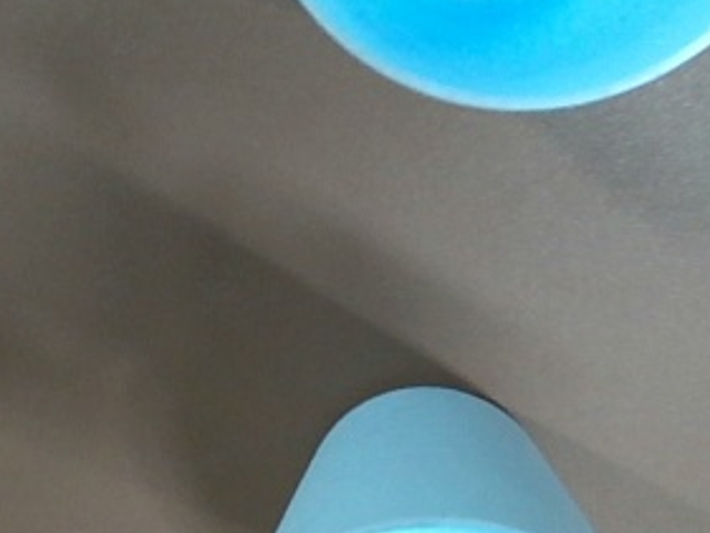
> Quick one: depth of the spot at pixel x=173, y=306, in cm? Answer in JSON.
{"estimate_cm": 23.6}
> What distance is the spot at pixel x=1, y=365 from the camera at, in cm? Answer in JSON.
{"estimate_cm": 24.0}
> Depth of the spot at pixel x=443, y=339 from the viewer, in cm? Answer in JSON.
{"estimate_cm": 23.6}
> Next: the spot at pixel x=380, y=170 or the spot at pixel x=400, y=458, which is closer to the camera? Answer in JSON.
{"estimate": "spot at pixel x=400, y=458"}
